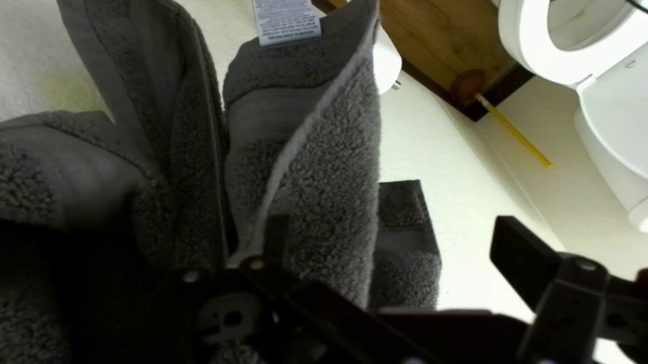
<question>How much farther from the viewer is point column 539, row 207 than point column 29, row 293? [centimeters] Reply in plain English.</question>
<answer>That's about 106.7 cm.</answer>
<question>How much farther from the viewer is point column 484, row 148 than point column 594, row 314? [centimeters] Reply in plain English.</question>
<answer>That's about 124.1 cm.</answer>
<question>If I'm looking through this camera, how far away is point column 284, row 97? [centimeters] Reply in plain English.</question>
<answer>The depth is 26.0 cm.</answer>
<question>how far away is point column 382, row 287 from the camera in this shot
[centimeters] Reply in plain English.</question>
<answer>Looks like 26.0 cm.</answer>
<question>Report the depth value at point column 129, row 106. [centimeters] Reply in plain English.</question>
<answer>Maybe 27.7 cm.</answer>
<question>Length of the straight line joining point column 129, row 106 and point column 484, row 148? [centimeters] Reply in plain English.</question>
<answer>Around 127.3 cm.</answer>
